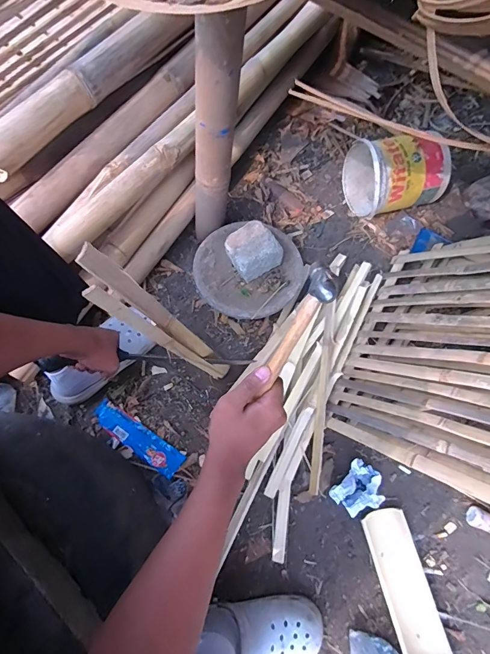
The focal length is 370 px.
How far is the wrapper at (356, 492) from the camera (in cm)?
72.5
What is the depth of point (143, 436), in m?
0.761
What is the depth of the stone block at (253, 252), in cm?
85.8
